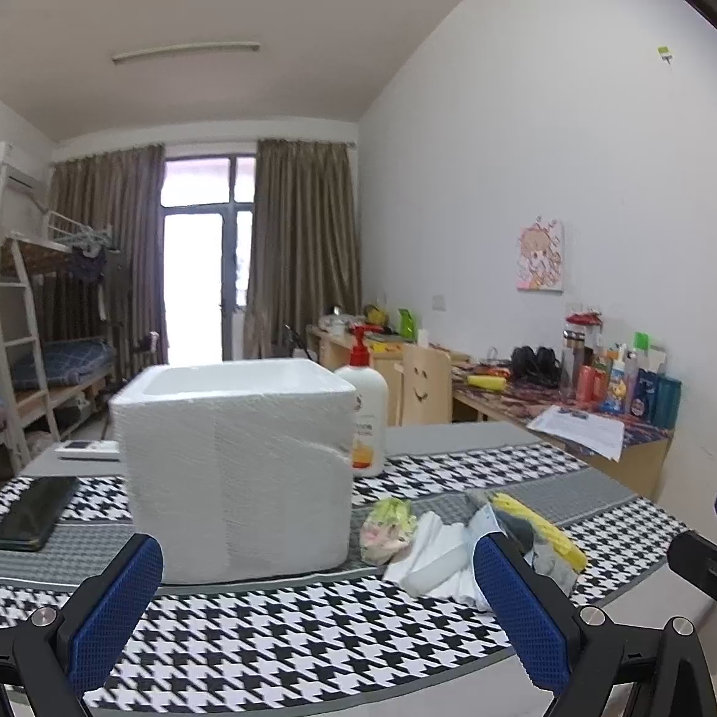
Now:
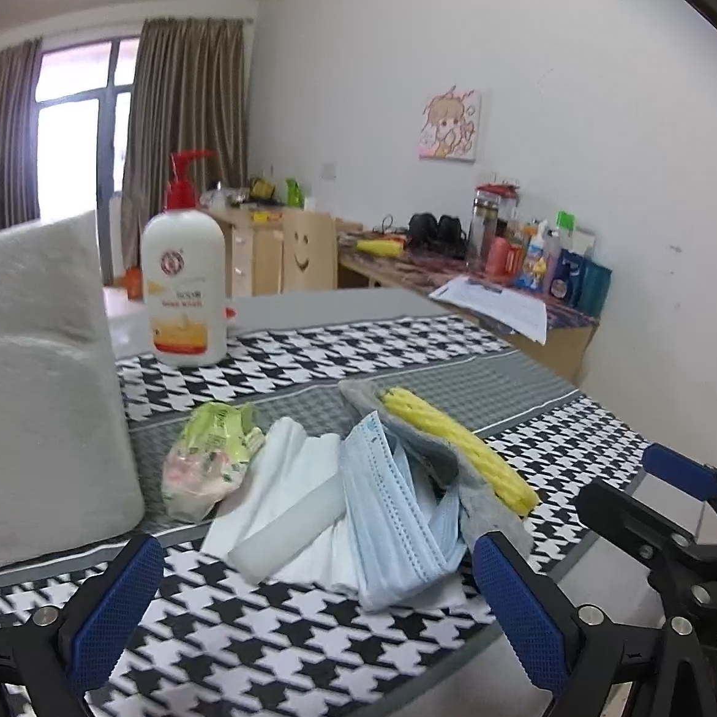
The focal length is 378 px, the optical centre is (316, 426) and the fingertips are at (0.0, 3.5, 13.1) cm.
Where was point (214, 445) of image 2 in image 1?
[392, 521]
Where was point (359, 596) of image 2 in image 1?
[475, 606]
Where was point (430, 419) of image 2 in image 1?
[520, 510]
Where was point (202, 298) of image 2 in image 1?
[372, 429]
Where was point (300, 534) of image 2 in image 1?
[441, 574]
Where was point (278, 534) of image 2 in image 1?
[428, 573]
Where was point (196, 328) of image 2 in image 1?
[366, 450]
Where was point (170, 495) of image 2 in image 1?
[366, 546]
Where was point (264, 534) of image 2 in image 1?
[420, 572]
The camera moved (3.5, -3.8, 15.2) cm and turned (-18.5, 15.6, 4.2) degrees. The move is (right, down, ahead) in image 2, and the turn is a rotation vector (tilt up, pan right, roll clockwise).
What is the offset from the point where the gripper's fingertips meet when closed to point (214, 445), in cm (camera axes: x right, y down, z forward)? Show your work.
Match in image 1: (392, 521)
Lens distortion: too large to triangulate
Depth ≈ 21.2 cm
Right of the camera ≈ -5.9 cm
Down from the camera ≈ 1.1 cm
Offset = (right, down, depth) - fingertips = (-5.9, 1.1, 21.2) - (0.0, 3.5, 13.1) = (-5.9, -2.4, 8.1) cm
Between the fingers? no
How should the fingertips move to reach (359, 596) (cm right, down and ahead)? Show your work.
Match in image 1: (475, 606)
Lens distortion: too large to triangulate
Depth ≈ 16.2 cm
Right of the camera ≈ 2.0 cm
Down from the camera ≈ 7.9 cm
Offset = (right, down, depth) - fingertips = (2.0, 7.9, 16.2) - (0.0, 3.5, 13.1) = (2.0, 4.4, 3.1) cm
Between the fingers? no
